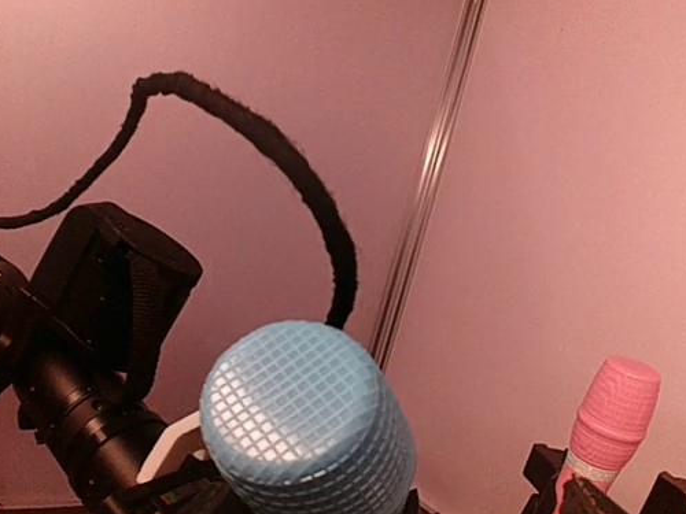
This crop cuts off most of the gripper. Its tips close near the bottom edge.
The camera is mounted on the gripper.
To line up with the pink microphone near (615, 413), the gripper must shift right.
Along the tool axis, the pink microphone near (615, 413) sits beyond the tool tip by eleven centimetres.
